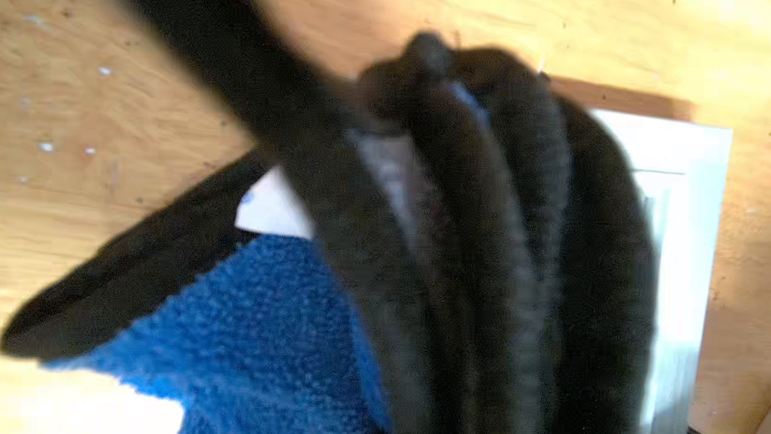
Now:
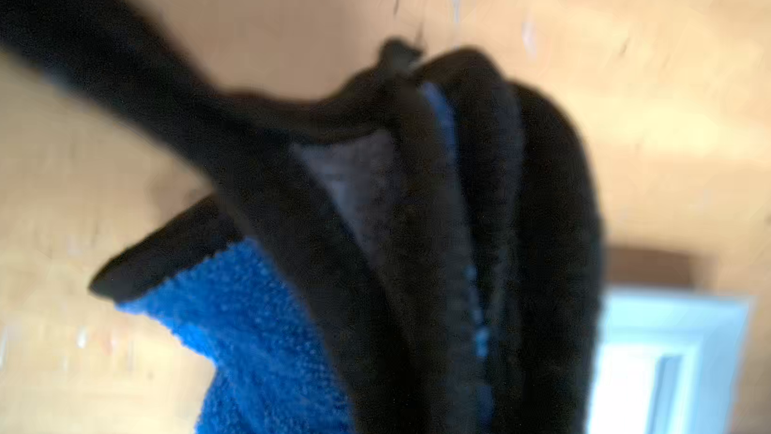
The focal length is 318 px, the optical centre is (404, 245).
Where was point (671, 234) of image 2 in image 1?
[689, 107]
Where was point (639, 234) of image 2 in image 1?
[662, 103]
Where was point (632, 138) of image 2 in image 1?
[660, 0]
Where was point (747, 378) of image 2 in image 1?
[744, 261]
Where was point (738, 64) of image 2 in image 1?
out of view
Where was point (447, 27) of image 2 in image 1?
out of view
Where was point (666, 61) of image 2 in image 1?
out of view
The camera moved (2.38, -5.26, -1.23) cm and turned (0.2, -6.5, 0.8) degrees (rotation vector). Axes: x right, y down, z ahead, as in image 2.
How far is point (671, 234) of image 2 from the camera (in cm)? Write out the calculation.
Match in image 1: (689, 107)
Lens distortion: small, but non-square pixels can throw off triangulation
Estimated depth ≈ 13.4 cm
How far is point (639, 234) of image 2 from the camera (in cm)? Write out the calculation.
Match in image 1: (662, 103)
Lens distortion: small, but non-square pixels can throw off triangulation
Estimated depth ≈ 13.2 cm
